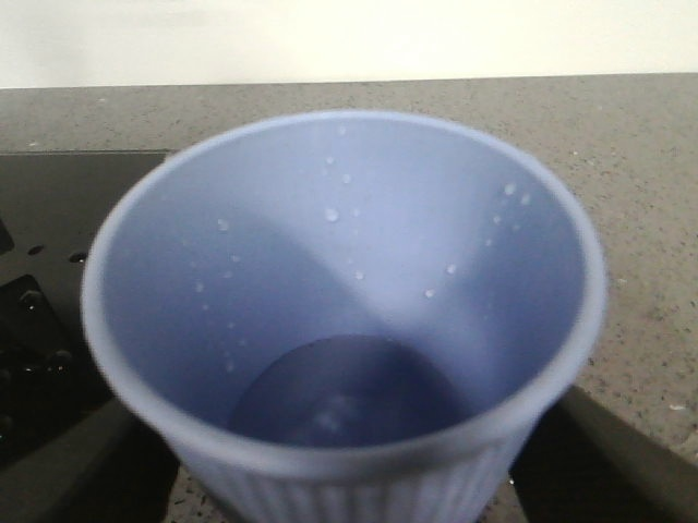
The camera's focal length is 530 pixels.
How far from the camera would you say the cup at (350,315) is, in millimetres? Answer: 153 mm
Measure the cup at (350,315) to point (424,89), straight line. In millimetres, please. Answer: 241 mm
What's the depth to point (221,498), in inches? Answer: 3 in
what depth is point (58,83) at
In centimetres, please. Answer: 37 cm
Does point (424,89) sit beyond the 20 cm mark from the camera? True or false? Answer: true
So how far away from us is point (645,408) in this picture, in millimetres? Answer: 178 mm
